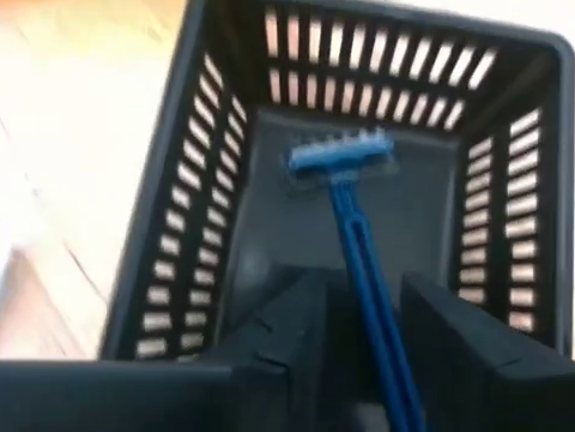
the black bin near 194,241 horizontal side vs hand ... left
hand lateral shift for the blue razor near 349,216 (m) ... left: 0.005
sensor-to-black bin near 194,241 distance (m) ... 0.120
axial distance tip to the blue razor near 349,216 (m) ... 0.039
